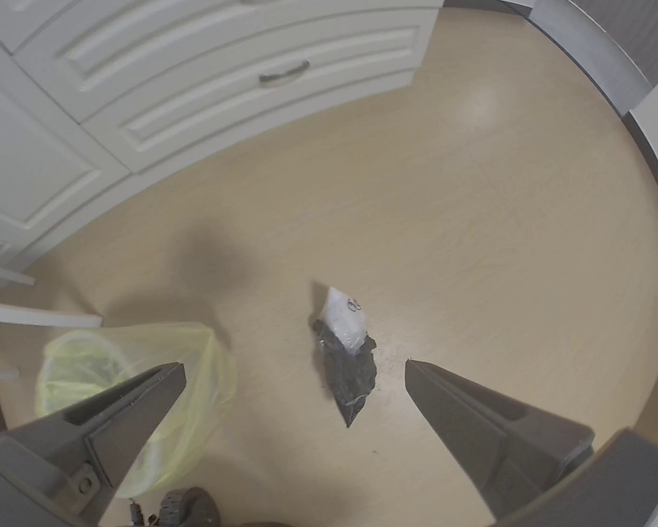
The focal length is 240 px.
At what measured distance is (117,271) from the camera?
0.45 m

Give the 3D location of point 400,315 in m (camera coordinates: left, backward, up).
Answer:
(-0.145, -0.476, -0.103)

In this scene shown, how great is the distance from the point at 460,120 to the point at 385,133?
258mm

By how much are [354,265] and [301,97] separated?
0.41 m

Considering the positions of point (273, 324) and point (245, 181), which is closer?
point (273, 324)

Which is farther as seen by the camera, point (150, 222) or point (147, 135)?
point (150, 222)

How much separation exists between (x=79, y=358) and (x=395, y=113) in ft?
2.79

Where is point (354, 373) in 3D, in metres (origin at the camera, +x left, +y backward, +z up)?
(-0.039, -0.338, -0.159)

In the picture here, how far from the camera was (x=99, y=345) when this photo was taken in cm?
20.1

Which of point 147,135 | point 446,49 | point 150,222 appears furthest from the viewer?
point 446,49

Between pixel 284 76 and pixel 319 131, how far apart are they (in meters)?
0.17

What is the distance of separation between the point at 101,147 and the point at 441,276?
75.6 cm

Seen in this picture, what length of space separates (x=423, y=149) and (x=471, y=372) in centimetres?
52.8

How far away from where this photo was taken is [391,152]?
55.5 cm

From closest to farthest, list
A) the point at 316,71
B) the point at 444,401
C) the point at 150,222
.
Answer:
the point at 444,401
the point at 316,71
the point at 150,222

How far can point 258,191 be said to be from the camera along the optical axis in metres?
0.51

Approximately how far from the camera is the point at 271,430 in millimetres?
409

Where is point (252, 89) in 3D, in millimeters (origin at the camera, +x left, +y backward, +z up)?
(146, -399, 355)

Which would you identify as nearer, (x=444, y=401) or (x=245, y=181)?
(x=444, y=401)

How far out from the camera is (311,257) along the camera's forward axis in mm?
489

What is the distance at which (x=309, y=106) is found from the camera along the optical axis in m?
0.53

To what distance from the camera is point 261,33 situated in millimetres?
294

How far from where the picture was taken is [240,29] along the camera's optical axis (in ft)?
0.88
